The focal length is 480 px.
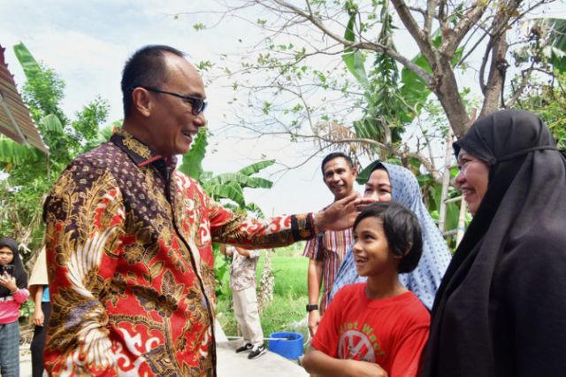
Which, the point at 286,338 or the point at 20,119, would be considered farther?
the point at 286,338

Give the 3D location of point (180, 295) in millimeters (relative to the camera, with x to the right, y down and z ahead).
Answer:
(-333, 347, 1572)

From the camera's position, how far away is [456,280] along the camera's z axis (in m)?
1.50

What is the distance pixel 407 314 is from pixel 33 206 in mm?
10874

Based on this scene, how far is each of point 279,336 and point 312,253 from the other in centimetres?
401

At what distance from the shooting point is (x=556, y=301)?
122 cm

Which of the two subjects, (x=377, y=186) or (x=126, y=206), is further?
(x=377, y=186)

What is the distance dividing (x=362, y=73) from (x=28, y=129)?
8.35 m

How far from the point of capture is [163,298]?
1.52 m

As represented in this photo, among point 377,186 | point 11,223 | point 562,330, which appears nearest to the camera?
point 562,330

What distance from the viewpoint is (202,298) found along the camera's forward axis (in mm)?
1642

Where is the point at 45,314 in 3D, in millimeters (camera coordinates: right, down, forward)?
(-2316, 1229, 4707)

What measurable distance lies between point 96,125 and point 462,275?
1232 cm

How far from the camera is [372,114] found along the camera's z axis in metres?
10.9

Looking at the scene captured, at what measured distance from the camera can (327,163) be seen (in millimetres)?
3842

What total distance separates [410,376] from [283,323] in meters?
9.14

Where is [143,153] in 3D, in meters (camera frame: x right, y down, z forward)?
(-0.48, -0.12, 1.68)

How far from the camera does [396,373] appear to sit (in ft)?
5.44

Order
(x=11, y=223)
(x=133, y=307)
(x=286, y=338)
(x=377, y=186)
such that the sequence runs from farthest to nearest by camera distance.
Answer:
(x=11, y=223)
(x=286, y=338)
(x=377, y=186)
(x=133, y=307)

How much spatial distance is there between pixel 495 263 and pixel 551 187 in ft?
0.94

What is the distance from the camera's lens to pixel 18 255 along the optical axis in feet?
18.1

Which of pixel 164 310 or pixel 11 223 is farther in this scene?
pixel 11 223

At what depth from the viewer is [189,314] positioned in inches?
62.4
